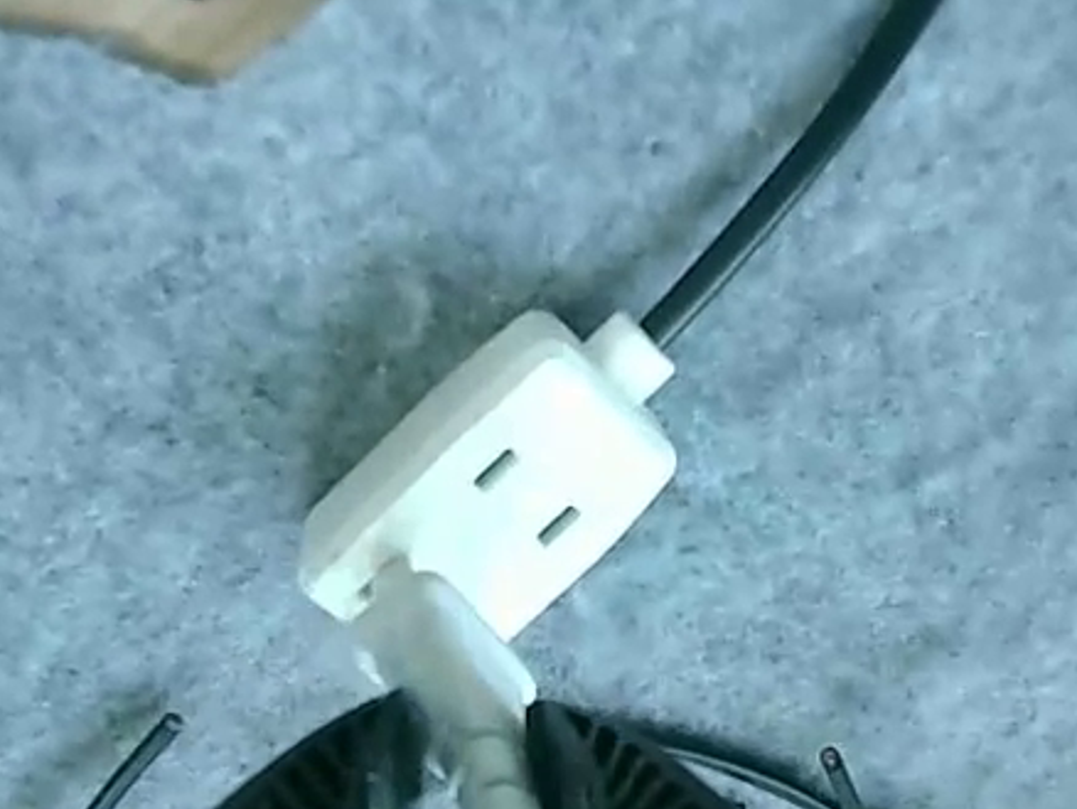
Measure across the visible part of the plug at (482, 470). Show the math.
True size ≈ 3.0 cm
Edges: (418, 404), (581, 571)
Apparent size = √((581 − 418)² + (571 − 404)²) = 233 px
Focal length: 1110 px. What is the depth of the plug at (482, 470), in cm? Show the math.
Distance from the camera = focal length × true size ÷ apparent size = 1110 × 3.0 ÷ 233 = 14.3 cm
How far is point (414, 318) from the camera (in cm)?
13.4
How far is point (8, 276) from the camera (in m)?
0.129
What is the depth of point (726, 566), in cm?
15.0
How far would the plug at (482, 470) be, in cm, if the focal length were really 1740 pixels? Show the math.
Distance from the camera = focal length × true size ÷ apparent size = 1740 × 3.0 ÷ 233 = 22.4 cm
